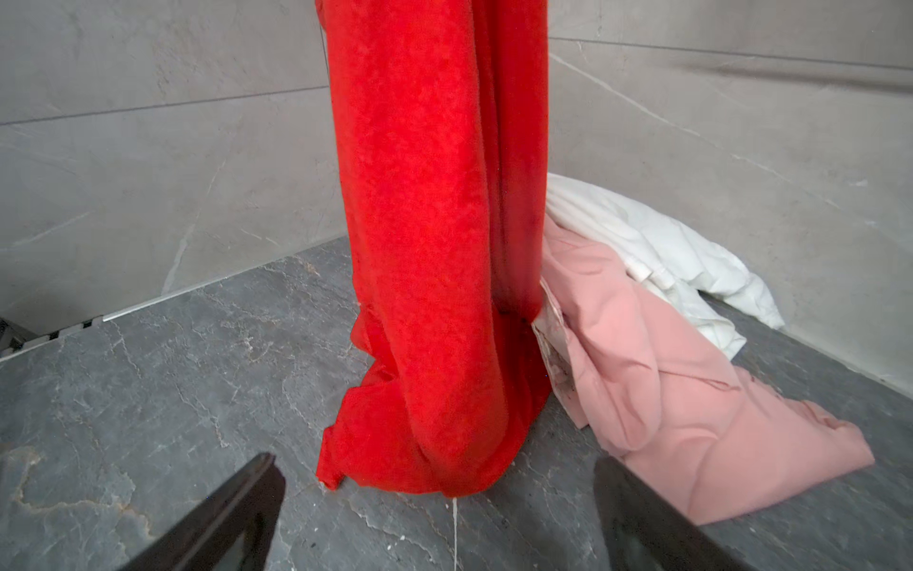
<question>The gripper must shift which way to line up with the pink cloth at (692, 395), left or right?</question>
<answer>right</answer>
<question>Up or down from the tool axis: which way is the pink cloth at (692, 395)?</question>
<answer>down</answer>
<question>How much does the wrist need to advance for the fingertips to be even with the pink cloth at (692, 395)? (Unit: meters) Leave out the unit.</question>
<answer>0.099</answer>
